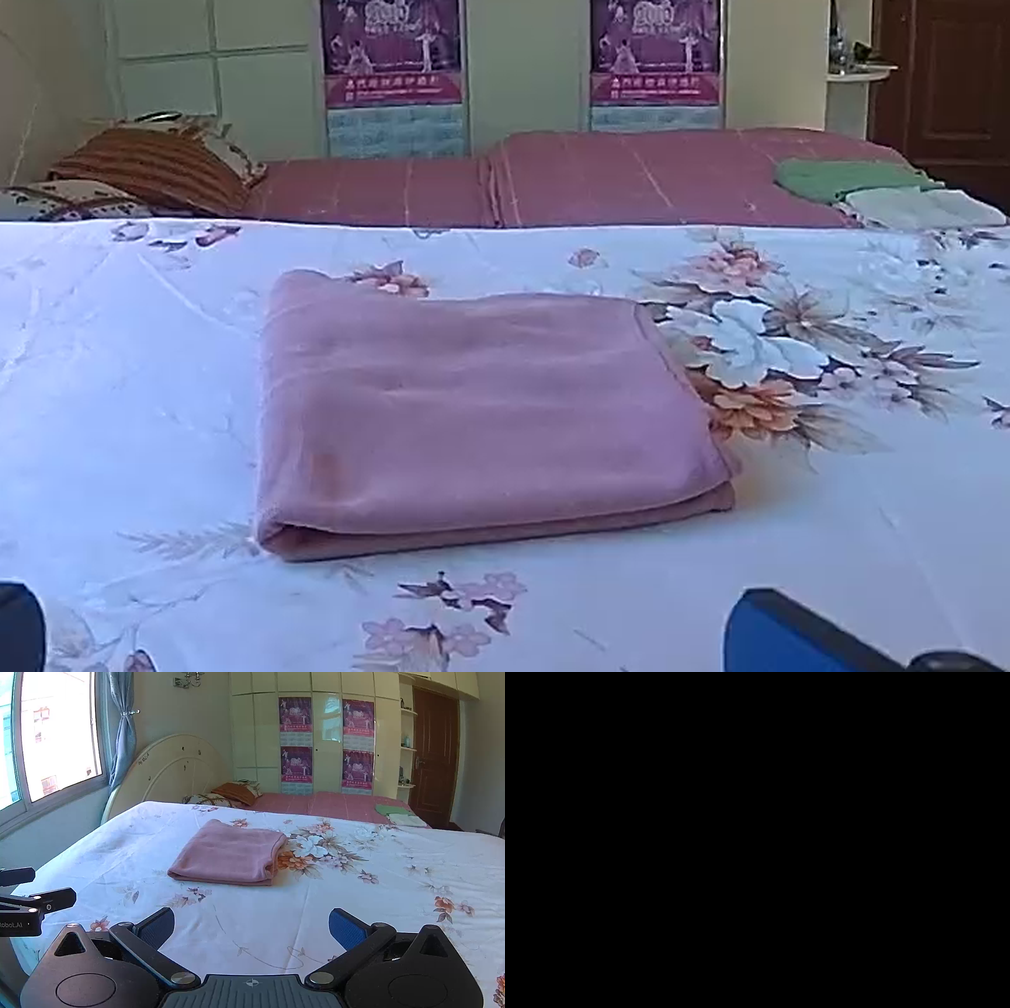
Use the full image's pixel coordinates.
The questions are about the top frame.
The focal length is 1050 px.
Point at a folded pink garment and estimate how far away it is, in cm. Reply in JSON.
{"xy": [474, 423], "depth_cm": 53.9}
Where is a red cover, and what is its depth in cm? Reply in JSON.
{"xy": [558, 181], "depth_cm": 193.3}
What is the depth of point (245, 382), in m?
0.641
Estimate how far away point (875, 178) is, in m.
1.764
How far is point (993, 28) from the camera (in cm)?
299.8
